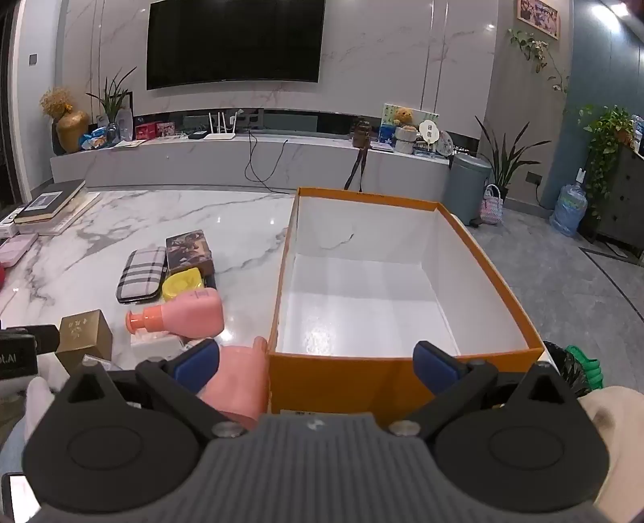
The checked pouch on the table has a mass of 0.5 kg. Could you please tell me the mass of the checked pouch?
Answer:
0.5 kg
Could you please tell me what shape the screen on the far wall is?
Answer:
Rectangular
Less than 0.4 metres between the lens and the orange box at [346, 376]? True or false?
Answer:
True
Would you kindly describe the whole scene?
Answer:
A dark two-fingered gripper reaches over a marble-patterned table that holds an open, empty box with a white interior, along with pink bottles, a checked pouch and other small items. Behind the table, a large black screen is mounted on a pale marble-patterned wall above a long, low ledge. Potted plants, a vase and various small objects are arranged around the room.
Pixel [521, 168] or pixel [511, 89], which one's closer?
Answer:
Pixel [511, 89]
How far away from the viewer does the pink bottle at [185, 316] sit? A rough figure will do.
Answer:
Around 0.3 metres
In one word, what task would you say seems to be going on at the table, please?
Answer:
Packing
